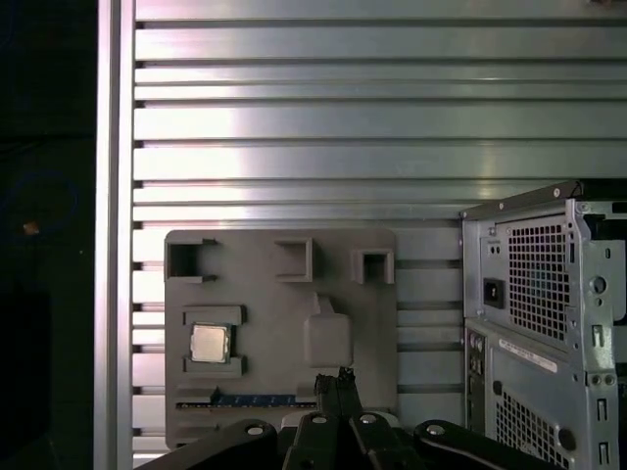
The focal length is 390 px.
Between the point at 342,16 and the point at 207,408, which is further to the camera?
the point at 342,16

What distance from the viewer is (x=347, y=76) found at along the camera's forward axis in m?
0.38

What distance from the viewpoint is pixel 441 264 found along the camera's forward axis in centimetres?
37.5

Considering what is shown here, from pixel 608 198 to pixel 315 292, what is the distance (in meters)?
0.24

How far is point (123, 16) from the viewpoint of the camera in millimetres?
383

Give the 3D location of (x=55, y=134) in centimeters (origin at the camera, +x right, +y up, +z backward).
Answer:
(-83.2, 33.8, -123.2)

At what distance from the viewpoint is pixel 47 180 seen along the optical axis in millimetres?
1229

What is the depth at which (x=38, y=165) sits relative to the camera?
1.23m

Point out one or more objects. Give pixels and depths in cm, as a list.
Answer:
- grey fixture (285,295): 36.7 cm

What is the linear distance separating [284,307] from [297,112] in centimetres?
19.0

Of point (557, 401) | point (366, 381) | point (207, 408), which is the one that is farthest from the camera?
point (366, 381)

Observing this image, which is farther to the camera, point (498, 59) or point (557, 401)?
point (498, 59)

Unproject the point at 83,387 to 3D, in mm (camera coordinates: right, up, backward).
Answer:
(-721, -462, -1200)

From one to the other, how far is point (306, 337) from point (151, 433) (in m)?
0.24

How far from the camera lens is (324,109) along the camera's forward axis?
37.9 cm

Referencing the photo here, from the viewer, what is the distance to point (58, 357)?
1.20 metres

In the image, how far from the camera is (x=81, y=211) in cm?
122.6

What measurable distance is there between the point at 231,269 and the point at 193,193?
0.08 metres
